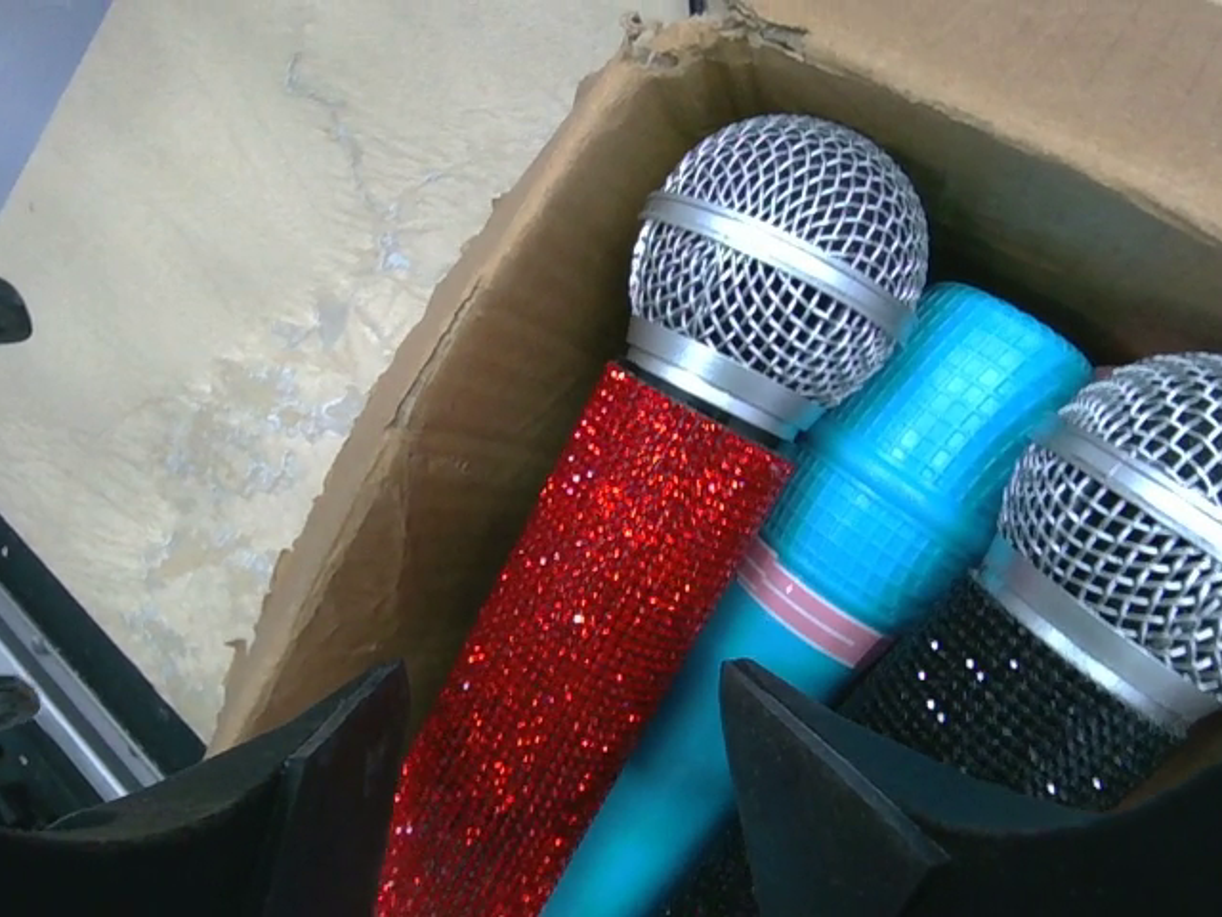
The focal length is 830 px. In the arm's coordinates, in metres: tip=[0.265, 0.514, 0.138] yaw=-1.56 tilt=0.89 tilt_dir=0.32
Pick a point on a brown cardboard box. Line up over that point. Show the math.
Brown cardboard box: pixel (1125, 138)
Spot straight below the gripper: (563, 673)
Offset right in the picture ≈ 0.088 m
Offset up in the picture ≈ 0.077 m
Picture right, in the arm's axes = (cos(yaw), sin(yaw)) = (cos(-1.56), sin(-1.56)) = (0.011, -1.000)
Picture up, in the arm's axes = (-sin(yaw), cos(yaw)) = (1.000, 0.011)
Move = offset right · picture right + offset up · picture up = 0.088 · (0.011, -1.000) + 0.077 · (1.000, 0.011) = (0.078, -0.087) m
Goal = tip + move = (0.265, 0.514) + (0.078, -0.087) = (0.343, 0.427) m
Distance to move = √(0.078² + (-0.087)²) = 0.117 m
Lined up before moving (within 0.02 m)? 0.117 ≥ 0.02, so no
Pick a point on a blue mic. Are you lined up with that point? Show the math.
Blue mic: pixel (879, 530)
Spot straight below the gripper: (563, 673)
Offset right in the picture ≈ 0.053 m
Offset up in the picture ≈ 0.024 m
Picture right, in the arm's axes = (cos(yaw), sin(yaw)) = (cos(-1.56), sin(-1.56)) = (0.011, -1.000)
Picture up, in the arm's axes = (-sin(yaw), cos(yaw)) = (1.000, 0.011)
Move = offset right · picture right + offset up · picture up = 0.053 · (0.011, -1.000) + 0.024 · (1.000, 0.011) = (0.025, -0.053) m
Goal = tip + move = (0.265, 0.514) + (0.025, -0.053) = (0.290, 0.461) m
Distance to move = √(0.025² + (-0.053)²) = 0.059 m
Lined up (within 0.02 m)? 0.059 ≥ 0.02, so no
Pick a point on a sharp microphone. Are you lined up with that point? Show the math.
Sharp microphone: pixel (778, 272)
Spot straight below the gripper: (563, 673)
Offset right in the picture ≈ 0.040 m
Offset up in the picture ≈ 0.064 m
Picture right, in the arm's axes = (cos(yaw), sin(yaw)) = (cos(-1.56), sin(-1.56)) = (0.011, -1.000)
Picture up, in the arm's axes = (-sin(yaw), cos(yaw)) = (1.000, 0.011)
Move = offset right · picture right + offset up · picture up = 0.040 · (0.011, -1.000) + 0.064 · (1.000, 0.011) = (0.064, -0.039) m
Goal = tip + move = (0.265, 0.514) + (0.064, -0.039) = (0.329, 0.475) m
Distance to move = √(0.064² + (-0.039)²) = 0.075 m
Lined up (within 0.02 m)? 0.075 ≥ 0.02, so no
